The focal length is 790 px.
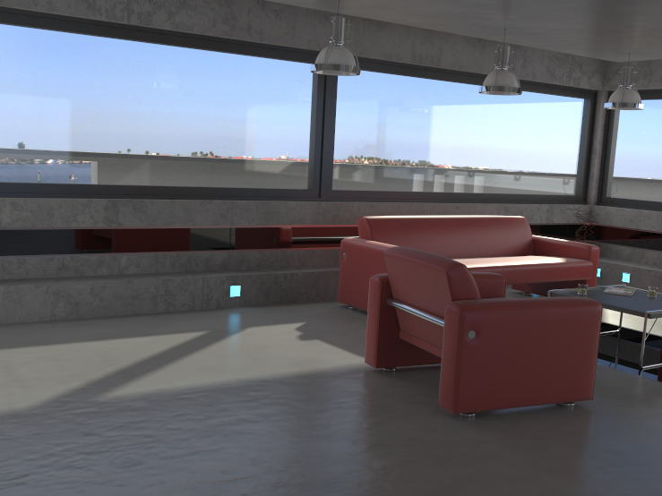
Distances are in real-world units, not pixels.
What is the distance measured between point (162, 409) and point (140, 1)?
3952mm

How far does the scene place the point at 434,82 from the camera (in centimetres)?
899

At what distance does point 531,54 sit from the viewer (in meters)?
9.57

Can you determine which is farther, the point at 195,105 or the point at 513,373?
the point at 195,105

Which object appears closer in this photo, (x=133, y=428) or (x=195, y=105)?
(x=133, y=428)

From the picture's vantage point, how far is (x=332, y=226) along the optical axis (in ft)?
27.2

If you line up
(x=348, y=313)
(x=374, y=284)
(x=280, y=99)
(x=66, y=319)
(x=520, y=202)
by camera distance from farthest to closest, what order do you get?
(x=520, y=202), (x=280, y=99), (x=348, y=313), (x=66, y=319), (x=374, y=284)

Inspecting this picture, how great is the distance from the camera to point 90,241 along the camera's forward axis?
6.91 meters

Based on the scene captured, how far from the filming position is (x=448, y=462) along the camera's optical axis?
151 inches

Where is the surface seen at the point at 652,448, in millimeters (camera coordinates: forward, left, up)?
(4168, -1715, -1072)

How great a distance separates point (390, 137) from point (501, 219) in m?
1.51

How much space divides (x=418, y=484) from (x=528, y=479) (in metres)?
0.55

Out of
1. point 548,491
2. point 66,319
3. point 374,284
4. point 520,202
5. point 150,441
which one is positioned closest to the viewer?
point 548,491

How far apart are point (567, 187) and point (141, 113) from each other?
19.2ft

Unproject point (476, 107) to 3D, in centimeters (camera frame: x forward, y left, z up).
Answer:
(939, -171, 165)

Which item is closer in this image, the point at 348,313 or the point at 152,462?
the point at 152,462

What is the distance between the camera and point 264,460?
12.3 ft

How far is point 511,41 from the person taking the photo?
7856 mm

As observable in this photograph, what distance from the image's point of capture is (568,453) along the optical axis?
4046 millimetres

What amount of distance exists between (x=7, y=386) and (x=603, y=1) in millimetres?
4754

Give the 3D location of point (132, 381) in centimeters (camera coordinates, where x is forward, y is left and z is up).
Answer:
(492, 123, -83)

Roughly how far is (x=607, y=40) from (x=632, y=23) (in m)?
0.95

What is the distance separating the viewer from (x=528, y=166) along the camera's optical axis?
9998mm
